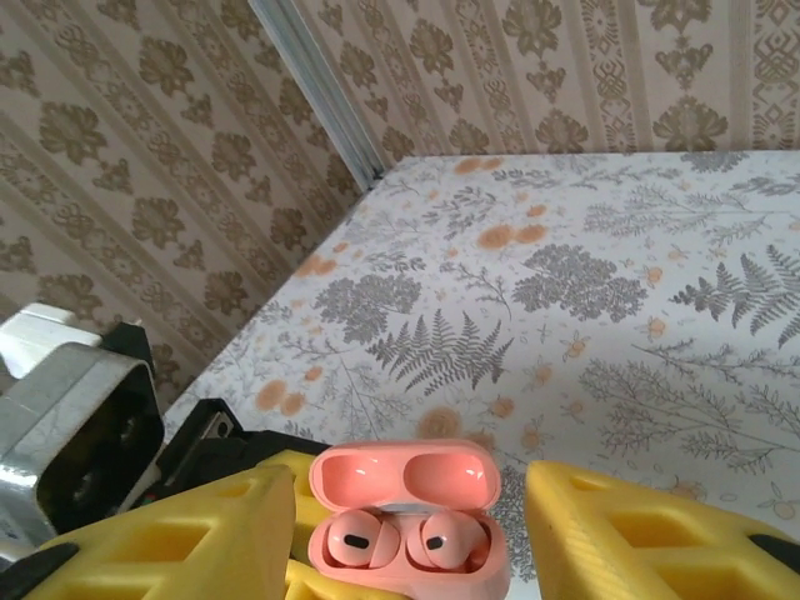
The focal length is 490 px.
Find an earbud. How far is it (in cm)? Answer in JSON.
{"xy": [363, 540], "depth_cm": 14.0}
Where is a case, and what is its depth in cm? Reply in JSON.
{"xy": [409, 480], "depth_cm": 14.8}
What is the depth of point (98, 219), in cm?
58.9
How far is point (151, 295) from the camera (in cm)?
64.8
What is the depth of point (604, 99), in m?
0.53
